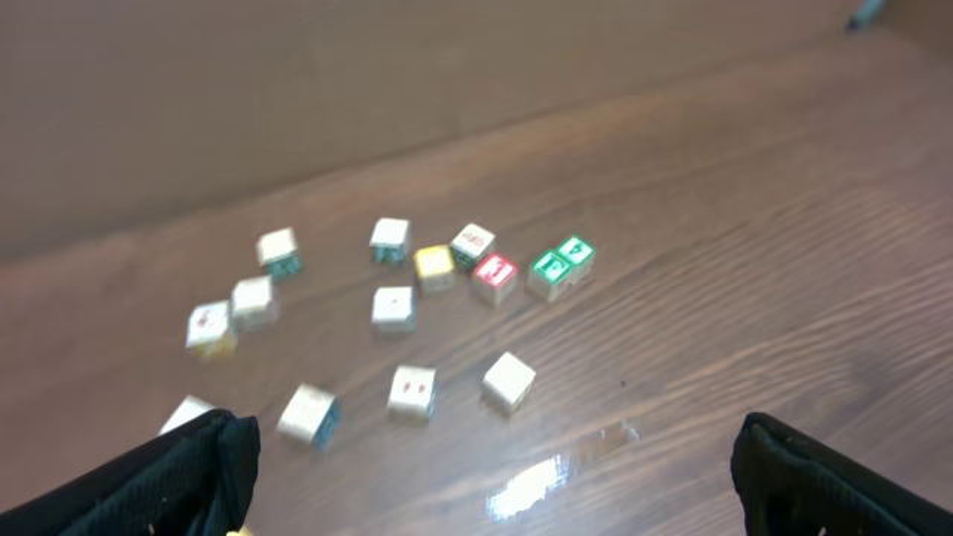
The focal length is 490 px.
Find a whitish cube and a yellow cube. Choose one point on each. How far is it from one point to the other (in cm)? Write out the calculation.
Whitish cube: pixel (308, 422), depth ≈ 35.5 cm
Yellow cube: pixel (432, 258), depth ≈ 44.8 cm
Gap across the image ≈ 14.8 cm
Depth gap = 44.8 - 35.5 = 9.3 cm
Total distance = sqrt(gap across the image^2 + depth gap^2) = sqrt(14.8^2 + 9.3^2) = 17.5 cm
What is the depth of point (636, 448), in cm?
37.6
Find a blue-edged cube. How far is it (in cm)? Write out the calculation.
Position in the image: (279, 259)
Edge pixels: (272, 233), (283, 277)
Apparent span = sqrt((283 - 272)^2 + (277 - 233)^2) = 45 px
Physical span ≈ 4.4 cm
Depth = focal length * physical span / apparent span = 490 * 4.4 / 45 = 47.9 cm
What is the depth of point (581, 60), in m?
0.592
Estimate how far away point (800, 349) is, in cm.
42.9
